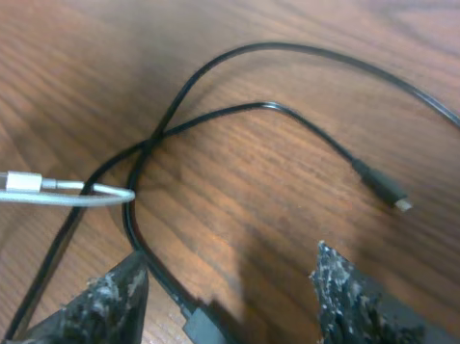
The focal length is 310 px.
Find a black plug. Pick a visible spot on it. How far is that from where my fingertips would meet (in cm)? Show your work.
Where the fingertips would meet: at (225, 286), depth ≈ 9.5 cm
Black plug: at (377, 181), depth ≈ 16.3 cm
Forward = object depth - fingertip depth = 16.3 - 9.5 = 6.8 cm
Right of the fingertips ≈ 7.9 cm
Down from the fingertips ≈ -3.0 cm
Total distance = √(forward² + right² + down²) = √(6.8² + 7.9² + (-3.0)²) = 10.8 cm
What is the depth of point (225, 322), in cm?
14.3
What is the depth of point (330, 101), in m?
0.198
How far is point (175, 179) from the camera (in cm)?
18.6
